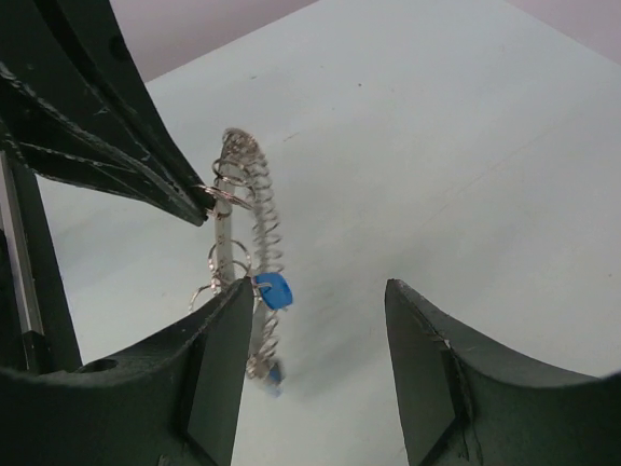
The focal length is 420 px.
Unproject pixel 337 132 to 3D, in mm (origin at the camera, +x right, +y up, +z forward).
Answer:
(34, 125, 525)

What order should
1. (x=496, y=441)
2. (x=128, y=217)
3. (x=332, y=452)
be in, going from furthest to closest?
(x=128, y=217), (x=332, y=452), (x=496, y=441)

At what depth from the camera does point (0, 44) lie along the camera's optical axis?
125 millimetres

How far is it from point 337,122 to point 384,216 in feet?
0.51

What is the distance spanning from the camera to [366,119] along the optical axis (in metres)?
0.53

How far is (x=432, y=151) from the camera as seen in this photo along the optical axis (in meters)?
0.48

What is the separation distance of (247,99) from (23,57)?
475 millimetres

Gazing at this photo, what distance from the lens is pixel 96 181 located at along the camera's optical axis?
19.6cm

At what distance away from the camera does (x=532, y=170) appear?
0.45 m

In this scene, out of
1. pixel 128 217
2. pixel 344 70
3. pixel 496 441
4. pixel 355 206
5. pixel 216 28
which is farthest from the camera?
pixel 216 28

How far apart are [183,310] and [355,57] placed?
41.3cm

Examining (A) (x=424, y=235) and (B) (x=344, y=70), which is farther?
(B) (x=344, y=70)

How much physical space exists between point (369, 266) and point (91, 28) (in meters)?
0.32

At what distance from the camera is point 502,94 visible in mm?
510

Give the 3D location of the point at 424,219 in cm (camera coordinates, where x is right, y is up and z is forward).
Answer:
(11.9, 1.4, 43.7)

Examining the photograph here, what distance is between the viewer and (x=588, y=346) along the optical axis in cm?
34.3

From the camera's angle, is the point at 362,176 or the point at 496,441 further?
the point at 362,176

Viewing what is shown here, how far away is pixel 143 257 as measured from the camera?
474 millimetres

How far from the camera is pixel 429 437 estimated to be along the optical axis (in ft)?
0.29

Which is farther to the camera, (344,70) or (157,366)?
(344,70)

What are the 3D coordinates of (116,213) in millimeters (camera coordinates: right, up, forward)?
(-234, 24, 516)

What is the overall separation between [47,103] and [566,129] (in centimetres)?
50.0

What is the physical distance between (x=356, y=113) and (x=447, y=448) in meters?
0.50
